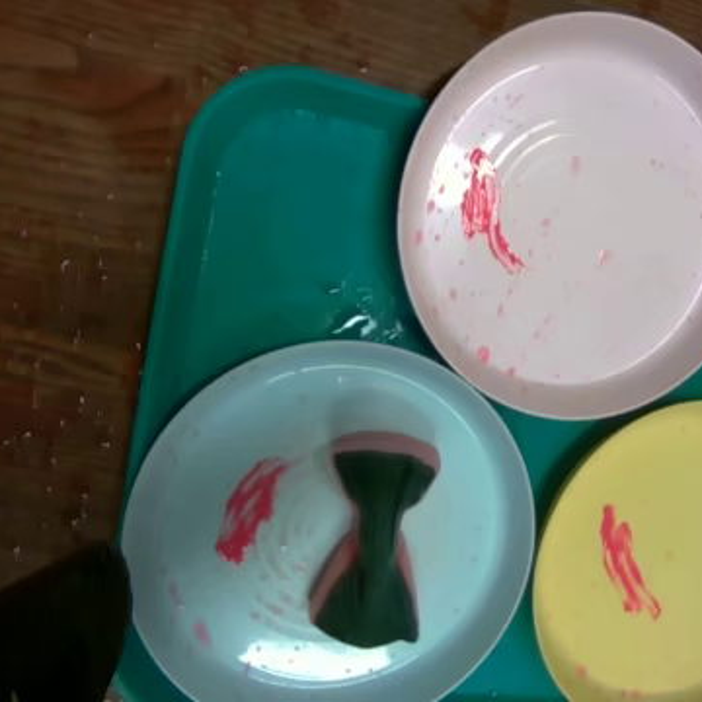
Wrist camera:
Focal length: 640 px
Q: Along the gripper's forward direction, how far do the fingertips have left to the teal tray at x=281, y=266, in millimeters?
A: Around 208mm to go.
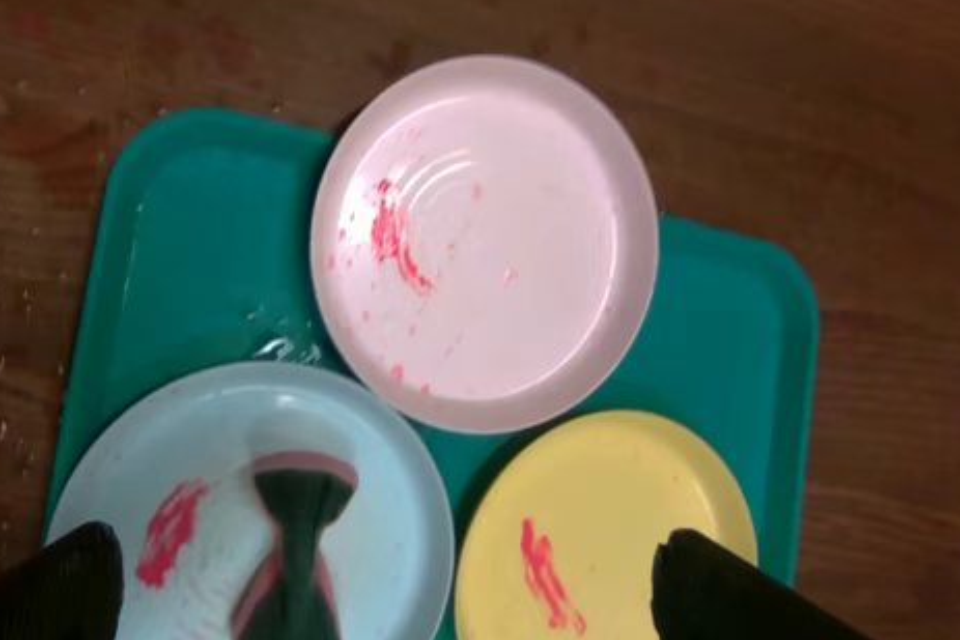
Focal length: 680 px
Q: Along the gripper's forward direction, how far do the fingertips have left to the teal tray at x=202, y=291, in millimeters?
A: Around 227mm to go.
